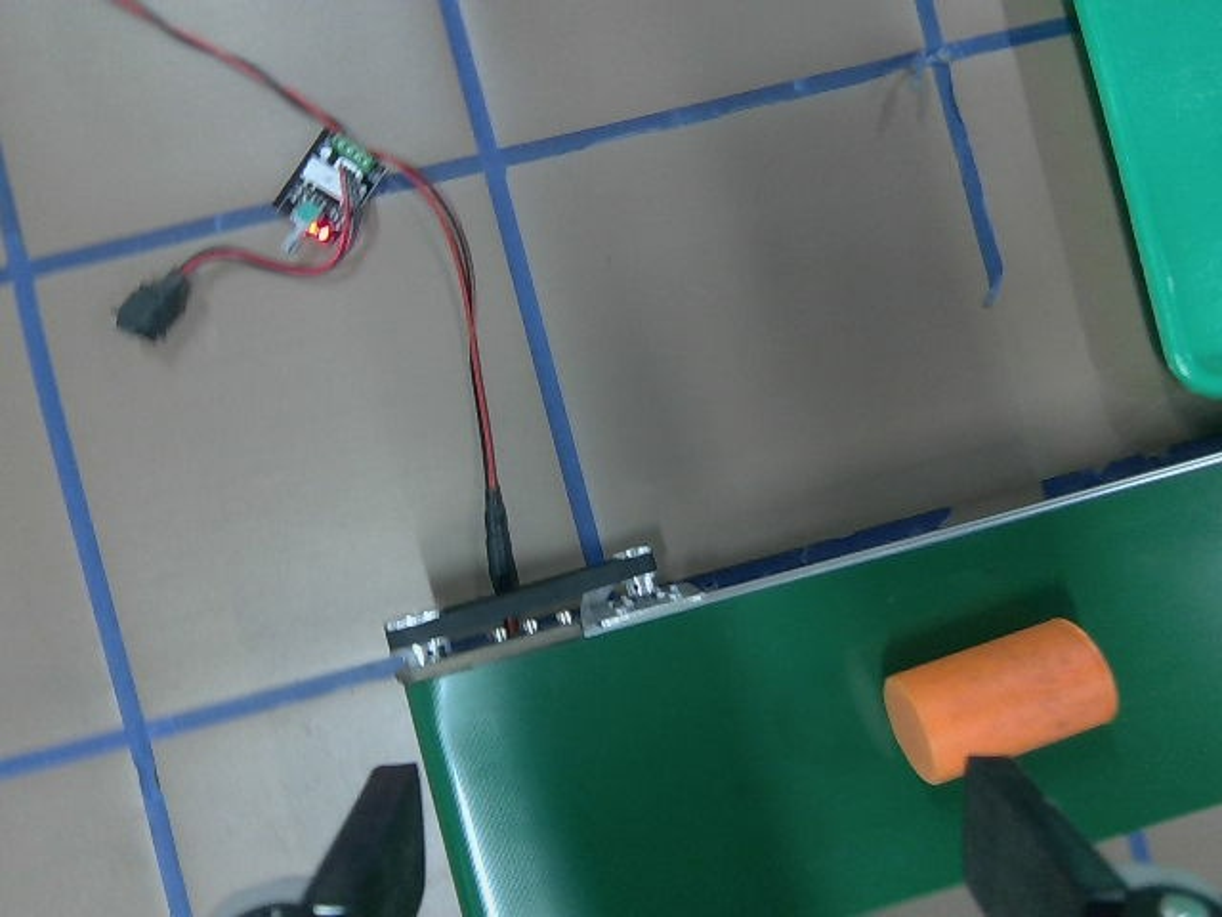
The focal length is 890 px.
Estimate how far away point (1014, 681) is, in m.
0.365
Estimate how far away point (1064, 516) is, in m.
0.395
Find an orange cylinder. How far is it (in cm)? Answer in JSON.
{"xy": [1028, 688], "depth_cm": 36.3}
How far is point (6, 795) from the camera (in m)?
0.427
